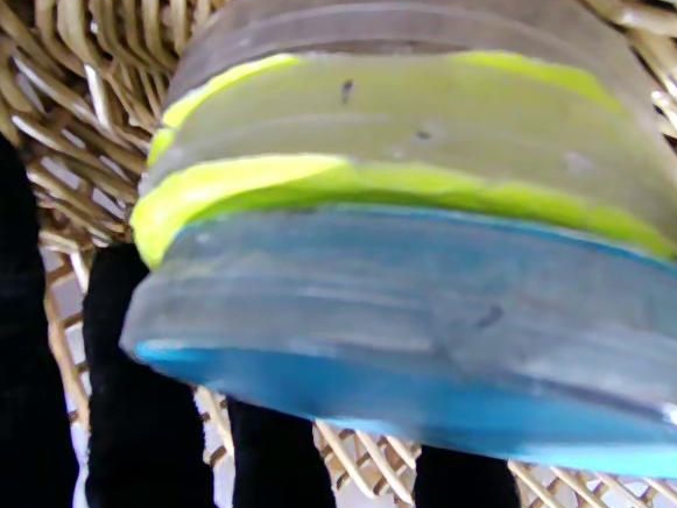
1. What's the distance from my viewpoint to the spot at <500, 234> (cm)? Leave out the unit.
6
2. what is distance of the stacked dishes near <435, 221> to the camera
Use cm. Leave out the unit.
7
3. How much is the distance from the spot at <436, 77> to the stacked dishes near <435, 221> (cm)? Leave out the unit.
2
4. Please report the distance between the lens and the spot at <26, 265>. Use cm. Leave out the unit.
8
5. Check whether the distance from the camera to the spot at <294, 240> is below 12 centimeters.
Yes.
